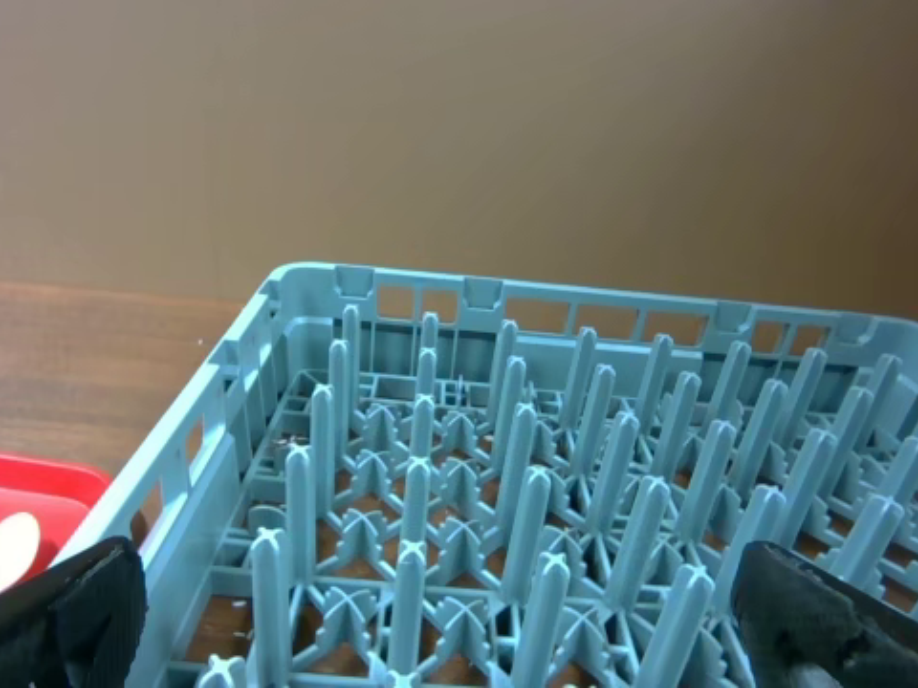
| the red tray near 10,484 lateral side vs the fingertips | left |
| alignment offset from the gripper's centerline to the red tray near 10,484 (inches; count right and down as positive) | [-9.8, 5.9] |
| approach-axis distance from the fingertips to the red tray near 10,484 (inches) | 8.4 |
